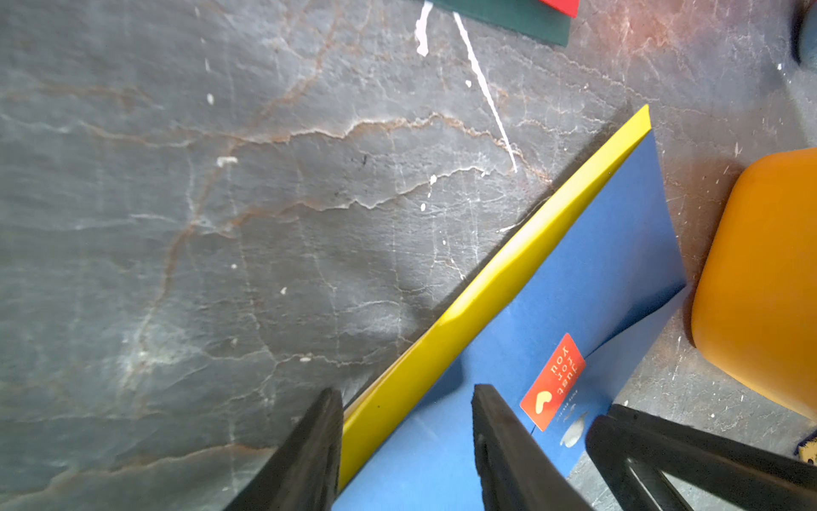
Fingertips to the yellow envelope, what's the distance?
53 millimeters
